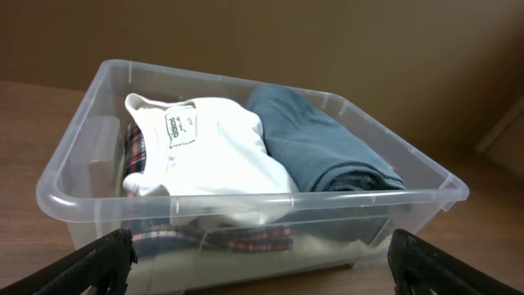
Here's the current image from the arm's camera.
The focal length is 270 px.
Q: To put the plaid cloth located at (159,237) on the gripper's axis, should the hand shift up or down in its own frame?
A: down
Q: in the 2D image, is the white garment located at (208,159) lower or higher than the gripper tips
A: higher
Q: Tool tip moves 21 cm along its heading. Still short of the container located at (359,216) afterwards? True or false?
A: false
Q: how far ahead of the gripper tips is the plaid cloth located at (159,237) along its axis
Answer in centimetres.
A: approximately 6.6 cm
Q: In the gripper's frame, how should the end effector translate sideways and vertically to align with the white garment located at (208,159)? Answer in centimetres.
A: 4.8 cm to the left / 4.2 cm down
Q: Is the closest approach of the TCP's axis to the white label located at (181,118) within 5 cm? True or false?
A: false
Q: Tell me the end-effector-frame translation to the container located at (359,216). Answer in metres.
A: 0.089 m to the right / 0.091 m down / 0.120 m forward
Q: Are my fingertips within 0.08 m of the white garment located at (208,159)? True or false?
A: false
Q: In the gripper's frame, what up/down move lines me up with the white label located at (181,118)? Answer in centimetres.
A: 2.1 cm down
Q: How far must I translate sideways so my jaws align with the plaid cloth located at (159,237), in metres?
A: 0.070 m to the left
